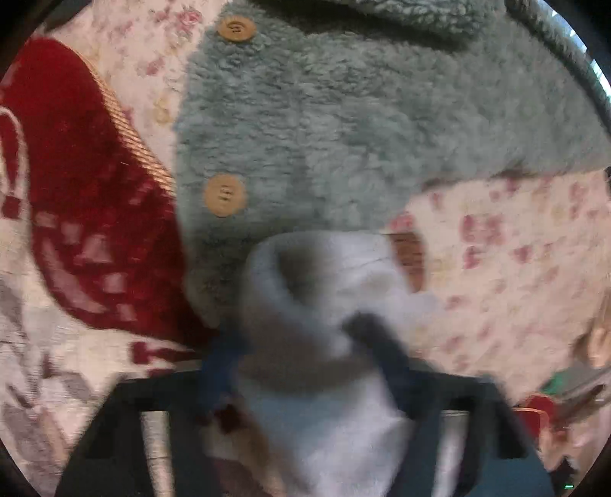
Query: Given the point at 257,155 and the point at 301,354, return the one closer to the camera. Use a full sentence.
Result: Of the point at 257,155 and the point at 301,354, nearest the camera position is the point at 301,354.
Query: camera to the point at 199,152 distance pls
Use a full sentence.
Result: Relative to the camera, the point at 199,152 sits at a depth of 13.0 cm.
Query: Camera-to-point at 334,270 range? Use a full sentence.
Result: The point at 334,270 appears at a camera distance of 10.7 cm.
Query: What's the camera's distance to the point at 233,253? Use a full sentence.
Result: The camera sees the point at 233,253 at a depth of 14.9 cm.
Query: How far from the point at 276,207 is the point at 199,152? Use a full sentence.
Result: The segment joining the point at 199,152 and the point at 276,207 has a length of 6.4 cm.
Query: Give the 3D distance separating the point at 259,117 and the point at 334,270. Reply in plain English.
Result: Straight-line distance, the point at 259,117 to the point at 334,270: 10.0 cm.
